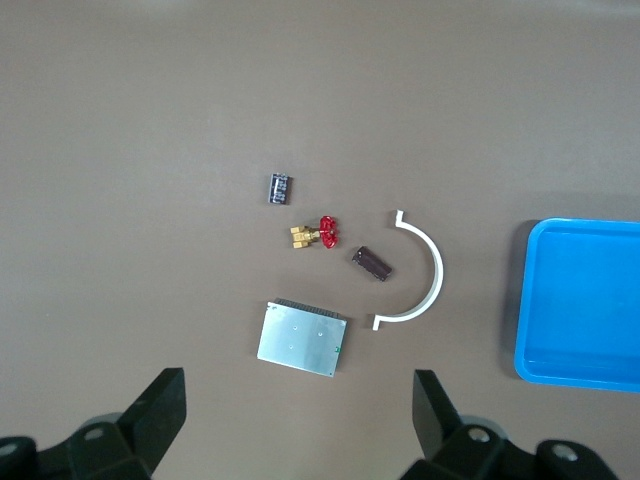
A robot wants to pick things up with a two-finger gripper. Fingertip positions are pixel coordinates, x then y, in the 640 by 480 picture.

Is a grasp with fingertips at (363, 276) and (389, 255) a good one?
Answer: Yes

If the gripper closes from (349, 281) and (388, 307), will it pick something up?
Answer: No

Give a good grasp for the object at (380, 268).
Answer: [[363, 274], [380, 251]]

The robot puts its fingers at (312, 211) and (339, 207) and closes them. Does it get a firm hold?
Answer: No

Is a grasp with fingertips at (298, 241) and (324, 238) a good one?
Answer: No

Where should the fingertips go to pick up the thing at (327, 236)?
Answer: [[315, 233], [341, 230]]

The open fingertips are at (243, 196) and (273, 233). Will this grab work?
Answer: No

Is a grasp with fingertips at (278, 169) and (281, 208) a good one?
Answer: Yes

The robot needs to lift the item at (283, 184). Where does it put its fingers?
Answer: [[266, 187], [293, 191]]

